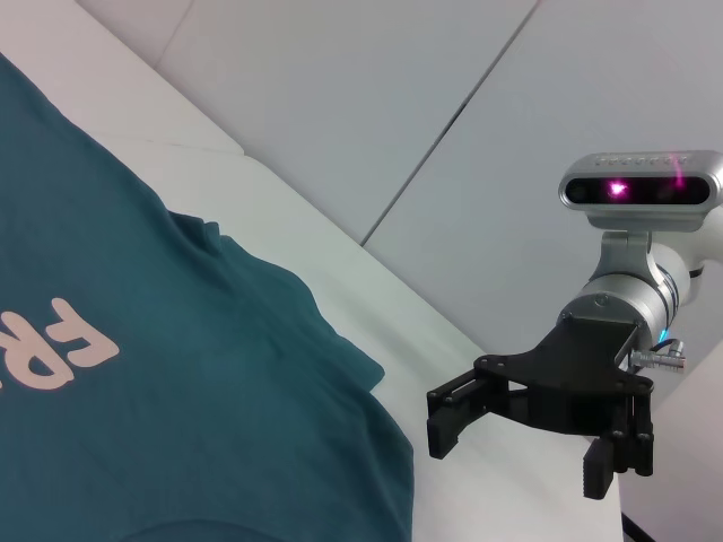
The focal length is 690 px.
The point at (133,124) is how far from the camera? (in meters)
0.685 m
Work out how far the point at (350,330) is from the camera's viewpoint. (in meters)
0.599 m
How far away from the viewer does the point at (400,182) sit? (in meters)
0.807 m
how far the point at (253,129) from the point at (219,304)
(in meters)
0.433 m
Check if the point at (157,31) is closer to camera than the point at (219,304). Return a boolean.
False
